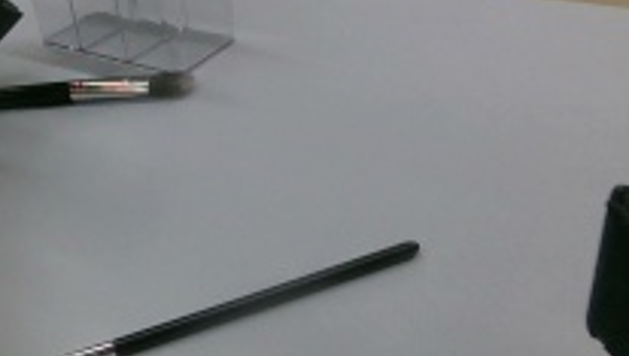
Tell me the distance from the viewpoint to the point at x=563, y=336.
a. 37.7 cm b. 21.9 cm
b
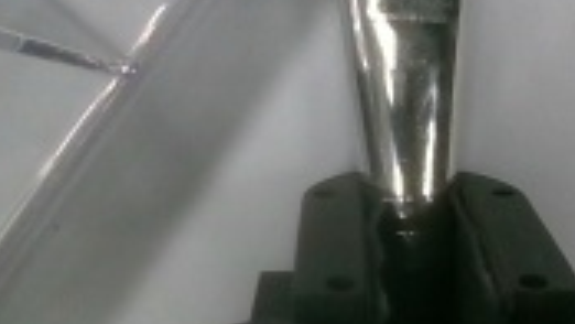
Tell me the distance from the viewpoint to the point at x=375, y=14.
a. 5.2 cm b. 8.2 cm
b
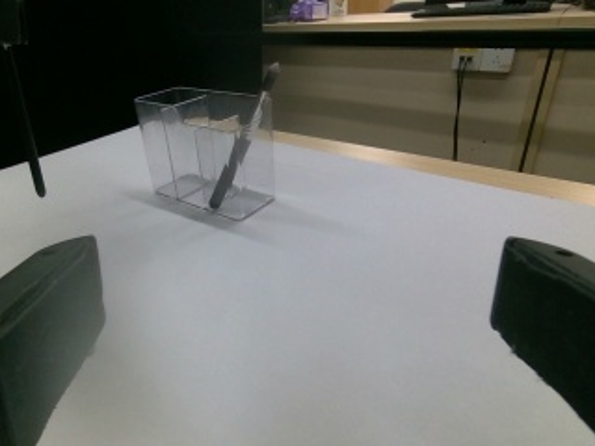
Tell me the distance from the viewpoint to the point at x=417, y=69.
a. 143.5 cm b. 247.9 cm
a
